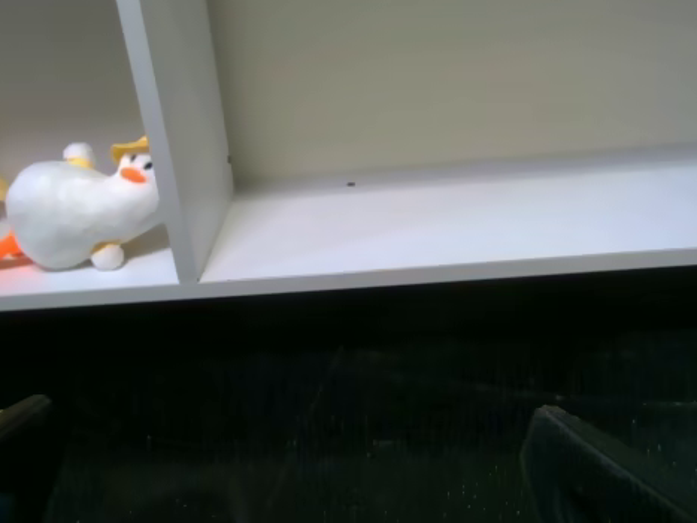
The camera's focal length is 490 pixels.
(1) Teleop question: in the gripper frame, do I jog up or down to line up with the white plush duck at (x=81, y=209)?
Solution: down
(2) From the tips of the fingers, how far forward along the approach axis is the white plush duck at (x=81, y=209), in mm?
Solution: 224
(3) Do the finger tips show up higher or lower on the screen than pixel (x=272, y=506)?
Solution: higher
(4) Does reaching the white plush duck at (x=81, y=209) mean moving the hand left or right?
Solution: left
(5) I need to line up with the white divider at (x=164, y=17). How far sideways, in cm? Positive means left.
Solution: +8.1
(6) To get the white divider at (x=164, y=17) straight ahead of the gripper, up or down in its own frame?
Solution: up
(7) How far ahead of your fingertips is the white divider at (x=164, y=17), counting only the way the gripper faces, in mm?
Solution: 248
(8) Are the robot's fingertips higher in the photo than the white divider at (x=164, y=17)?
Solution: no
